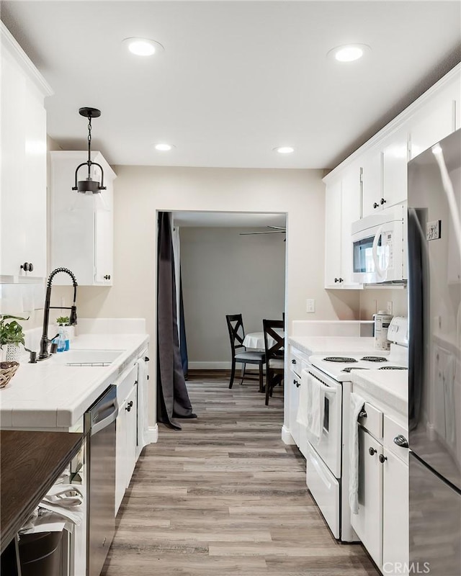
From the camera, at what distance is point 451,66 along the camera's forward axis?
2.33 meters

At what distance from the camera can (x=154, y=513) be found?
114 inches

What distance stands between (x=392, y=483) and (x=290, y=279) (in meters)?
2.50

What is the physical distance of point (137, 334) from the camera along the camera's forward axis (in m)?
4.17

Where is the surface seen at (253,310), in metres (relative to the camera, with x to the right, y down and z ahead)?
(0.38, 0.38, 7.96)

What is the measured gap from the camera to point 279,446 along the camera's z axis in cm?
413

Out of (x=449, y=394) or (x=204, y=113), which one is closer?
(x=449, y=394)

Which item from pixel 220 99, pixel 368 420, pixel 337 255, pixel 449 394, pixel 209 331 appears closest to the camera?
pixel 449 394

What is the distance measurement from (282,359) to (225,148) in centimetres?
303

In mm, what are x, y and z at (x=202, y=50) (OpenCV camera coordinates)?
(-126, -1080, 2160)

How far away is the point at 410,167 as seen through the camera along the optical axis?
5.29 ft

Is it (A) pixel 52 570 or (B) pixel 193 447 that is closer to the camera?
(A) pixel 52 570

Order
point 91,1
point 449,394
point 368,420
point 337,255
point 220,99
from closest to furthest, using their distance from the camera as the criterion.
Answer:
point 449,394 → point 91,1 → point 368,420 → point 220,99 → point 337,255

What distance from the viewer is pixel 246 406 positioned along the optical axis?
5.51 m

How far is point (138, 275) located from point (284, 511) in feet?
7.50

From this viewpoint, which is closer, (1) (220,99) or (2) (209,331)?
(1) (220,99)

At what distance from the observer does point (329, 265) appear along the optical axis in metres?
4.18

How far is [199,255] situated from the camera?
7.93 m

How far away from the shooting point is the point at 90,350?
330cm

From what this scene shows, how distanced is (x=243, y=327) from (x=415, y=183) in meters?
6.11

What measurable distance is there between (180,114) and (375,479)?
2.33 meters

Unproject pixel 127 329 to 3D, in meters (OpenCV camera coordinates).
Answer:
(-0.90, 0.36, 4.18)

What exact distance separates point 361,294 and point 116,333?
2236 mm
